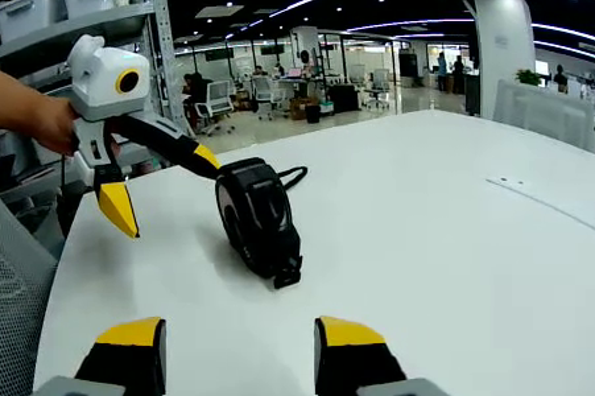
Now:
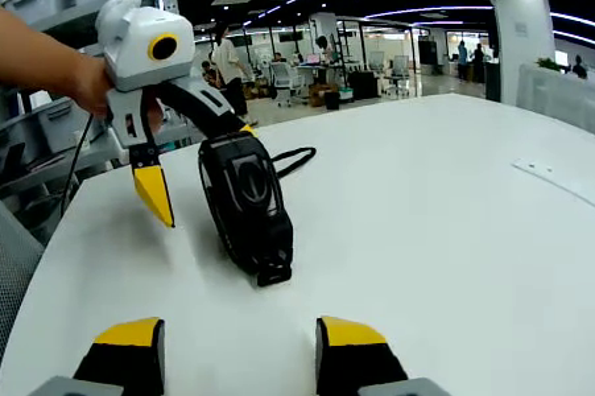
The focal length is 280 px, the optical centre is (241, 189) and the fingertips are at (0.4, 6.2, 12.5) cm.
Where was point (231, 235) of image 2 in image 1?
[250, 247]
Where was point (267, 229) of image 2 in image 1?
[279, 241]
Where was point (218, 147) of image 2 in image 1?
[238, 173]
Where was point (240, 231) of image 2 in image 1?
[258, 244]
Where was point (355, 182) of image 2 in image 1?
[345, 198]
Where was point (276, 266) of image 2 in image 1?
[290, 271]
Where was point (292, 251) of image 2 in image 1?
[301, 259]
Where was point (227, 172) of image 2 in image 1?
[249, 194]
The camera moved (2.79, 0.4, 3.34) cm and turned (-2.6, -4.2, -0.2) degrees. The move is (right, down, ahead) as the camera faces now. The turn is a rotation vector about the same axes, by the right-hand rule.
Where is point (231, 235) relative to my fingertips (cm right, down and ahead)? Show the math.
Same point in image 1: (250, 247)
Lens distortion: small
Without the rotation = (250, 247) rotated by (2.6, 4.2, 0.2) degrees = (270, 234)
Disparity in x = 270 - 231 = 39 px
Pixels from centre = 270 - 241 = 29 px
Depth = (focal length * move right - pixels from centre * move ahead) / disparity = (280 * 2.79 - 29 * 3.34) / 39 = (781.2 - 96.86) / 39 = 684.34 / 39 = 17.5 cm
Right of the camera = (x - centre x) * depth / focal length = (231 - 241) * 17.5 / 280 = -0.6 cm
Down from the camera = (y - centre y) * depth / focal length = (235 - 189) * 17.5 / 280 = 2.9 cm
From the fingertips = (right, down, depth) - fingertips = (-0.6, 2.9, 17.5) - (0.4, 6.2, 12.5) = (-1.0, -3.3, 5.0) cm
Between the fingers? no
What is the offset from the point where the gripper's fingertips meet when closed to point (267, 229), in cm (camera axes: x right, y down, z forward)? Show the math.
Same point in image 1: (279, 241)
Lens distortion: small
Without the rotation = (279, 241) rotated by (2.6, 4.2, 0.2) degrees = (300, 229)
Disparity in x = 300 - 267 = 33 px
Pixels from centre = 300 - 241 = 59 px
Depth = (focal length * move right - pixels from centre * move ahead) / disparity = (280 * 2.79 - 59 * 3.34) / 33 = (781.2 - 197.06) / 33 = 584.14 / 33 = 17.7 cm
Right of the camera = (x - centre x) * depth / focal length = (267 - 241) * 17.7 / 280 = 1.6 cm
Down from the camera = (y - centre y) * depth / focal length = (229 - 189) * 17.7 / 280 = 2.5 cm
From the fingertips = (right, down, depth) - fingertips = (1.6, 2.5, 17.7) - (0.4, 6.2, 12.5) = (1.2, -3.7, 5.2) cm
Between the fingers? no
